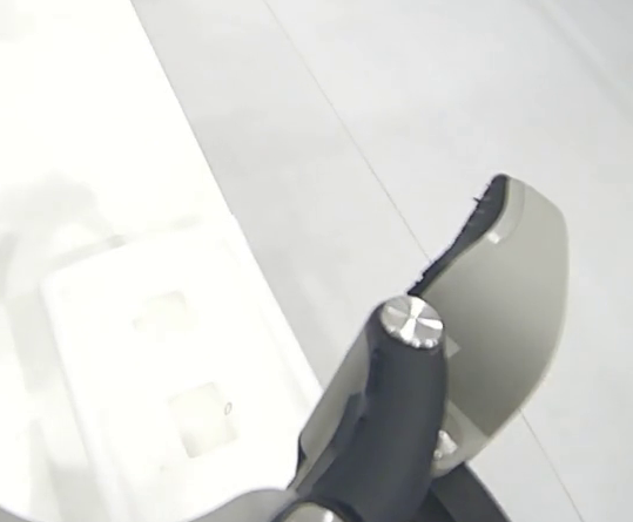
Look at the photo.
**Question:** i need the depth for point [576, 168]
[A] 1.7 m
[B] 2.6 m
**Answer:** A

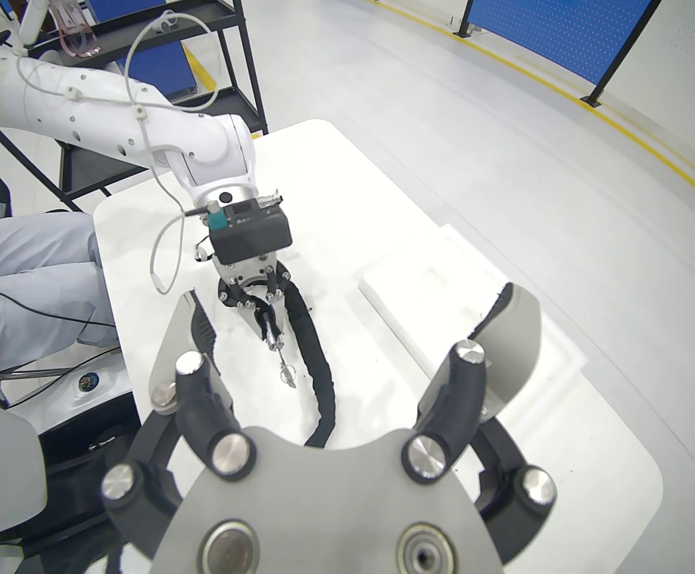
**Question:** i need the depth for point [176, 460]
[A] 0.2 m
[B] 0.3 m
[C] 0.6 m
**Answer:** B

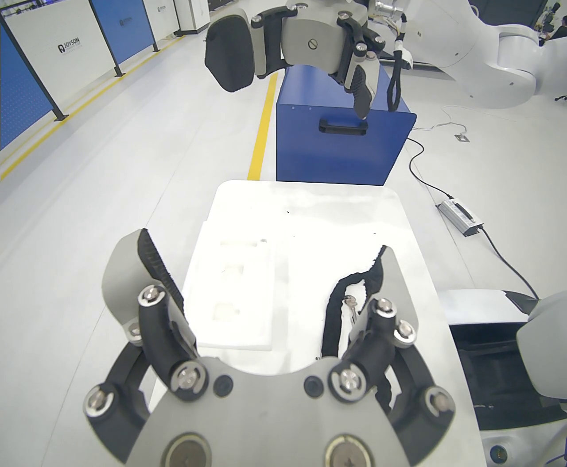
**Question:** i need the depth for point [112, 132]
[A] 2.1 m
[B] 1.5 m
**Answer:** A

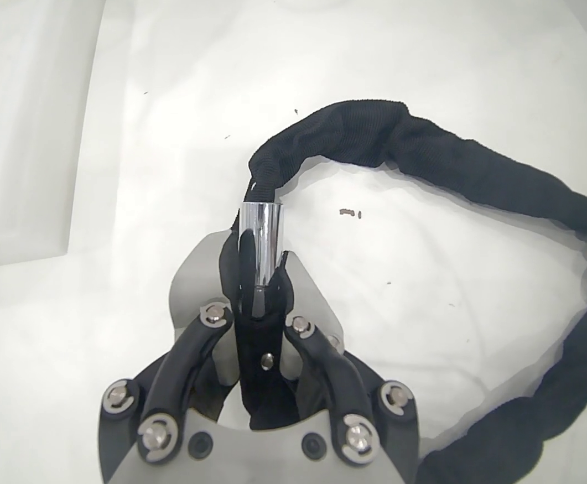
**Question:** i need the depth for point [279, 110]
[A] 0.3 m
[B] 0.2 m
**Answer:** B

